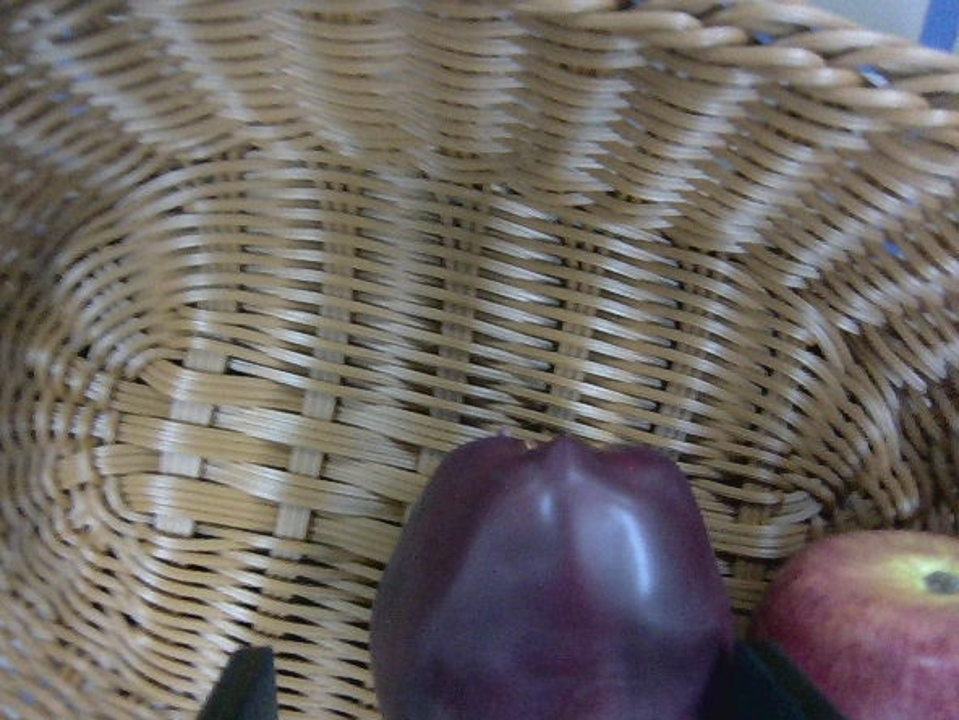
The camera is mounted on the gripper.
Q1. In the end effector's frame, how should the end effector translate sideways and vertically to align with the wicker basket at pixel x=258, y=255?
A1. 0.062 m to the left, then 0.088 m up

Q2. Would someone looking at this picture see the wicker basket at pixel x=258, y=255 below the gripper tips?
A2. no

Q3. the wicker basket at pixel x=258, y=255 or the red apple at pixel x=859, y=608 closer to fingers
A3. the red apple

